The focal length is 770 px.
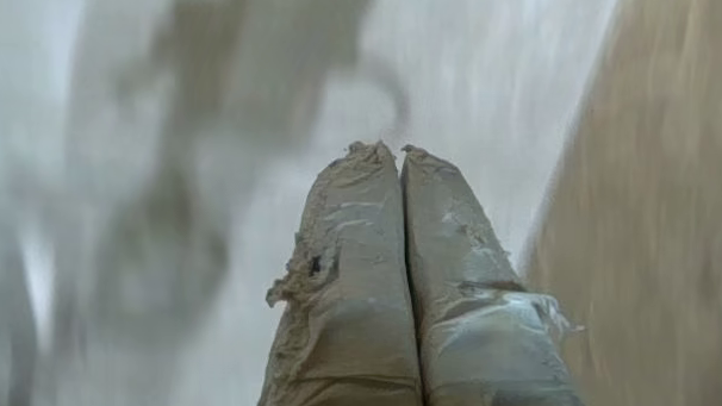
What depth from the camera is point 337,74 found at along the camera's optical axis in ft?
1.96

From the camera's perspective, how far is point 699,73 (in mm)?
491

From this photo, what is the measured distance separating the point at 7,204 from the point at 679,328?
503mm

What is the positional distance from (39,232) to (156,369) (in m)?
0.17

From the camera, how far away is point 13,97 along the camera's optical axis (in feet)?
1.86

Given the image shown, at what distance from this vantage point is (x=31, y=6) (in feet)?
1.78

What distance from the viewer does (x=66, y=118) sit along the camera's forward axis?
1.908ft

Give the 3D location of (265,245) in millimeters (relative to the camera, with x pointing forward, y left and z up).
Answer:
(660, 84, -37)

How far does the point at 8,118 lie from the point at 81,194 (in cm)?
8.1

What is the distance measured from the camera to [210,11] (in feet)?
1.85

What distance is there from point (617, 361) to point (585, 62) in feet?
0.77

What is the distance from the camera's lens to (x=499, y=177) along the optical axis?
0.65 meters

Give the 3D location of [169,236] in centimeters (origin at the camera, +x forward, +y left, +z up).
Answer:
(64.1, 16.2, -2.9)

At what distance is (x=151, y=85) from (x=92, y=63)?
0.05 m

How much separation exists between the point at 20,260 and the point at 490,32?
0.42 m

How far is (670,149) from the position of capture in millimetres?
509

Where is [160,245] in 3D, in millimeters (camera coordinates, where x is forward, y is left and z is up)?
(643, 171, -37)

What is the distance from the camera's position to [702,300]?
1.534ft
